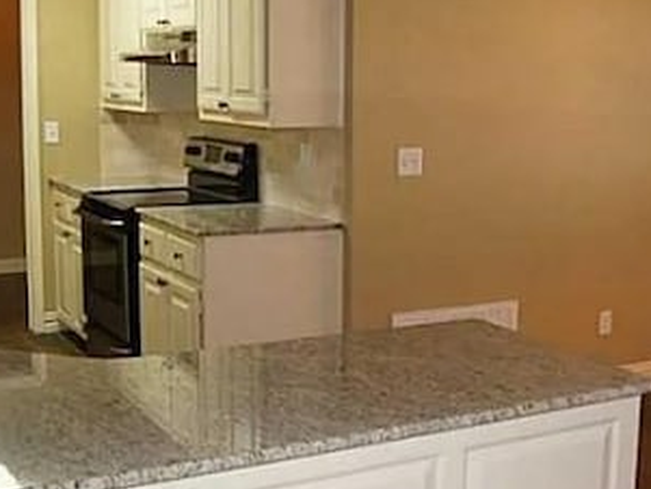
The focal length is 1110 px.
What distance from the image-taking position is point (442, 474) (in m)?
2.03

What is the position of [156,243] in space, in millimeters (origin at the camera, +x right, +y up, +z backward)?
(-740, 5, -5040)

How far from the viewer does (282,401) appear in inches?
82.1

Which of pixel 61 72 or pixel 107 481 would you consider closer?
pixel 107 481

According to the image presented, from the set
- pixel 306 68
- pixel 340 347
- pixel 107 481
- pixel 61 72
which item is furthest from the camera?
pixel 61 72

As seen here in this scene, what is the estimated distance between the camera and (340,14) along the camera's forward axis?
4.58m

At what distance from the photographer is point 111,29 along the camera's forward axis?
6.24m

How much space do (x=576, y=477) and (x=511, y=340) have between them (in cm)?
42

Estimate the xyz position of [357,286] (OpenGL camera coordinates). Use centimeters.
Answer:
(14, -18, -466)

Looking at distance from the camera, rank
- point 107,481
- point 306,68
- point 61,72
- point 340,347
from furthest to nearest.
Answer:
point 61,72 > point 306,68 > point 340,347 > point 107,481

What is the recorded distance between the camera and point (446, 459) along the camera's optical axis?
203cm

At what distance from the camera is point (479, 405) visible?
2.06m

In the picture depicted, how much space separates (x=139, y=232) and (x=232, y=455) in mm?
3487

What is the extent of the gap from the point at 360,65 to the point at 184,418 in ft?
9.13

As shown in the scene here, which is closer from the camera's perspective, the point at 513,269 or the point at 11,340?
the point at 513,269

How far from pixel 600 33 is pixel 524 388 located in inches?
132

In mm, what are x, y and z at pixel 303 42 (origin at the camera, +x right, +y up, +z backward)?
(-84, 823, -4556)

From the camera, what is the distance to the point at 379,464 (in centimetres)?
198

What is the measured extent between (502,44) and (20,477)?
3568mm

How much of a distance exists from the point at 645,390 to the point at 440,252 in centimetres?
265

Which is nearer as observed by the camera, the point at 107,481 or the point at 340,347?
the point at 107,481

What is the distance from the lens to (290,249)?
4.64 meters

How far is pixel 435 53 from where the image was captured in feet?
15.4
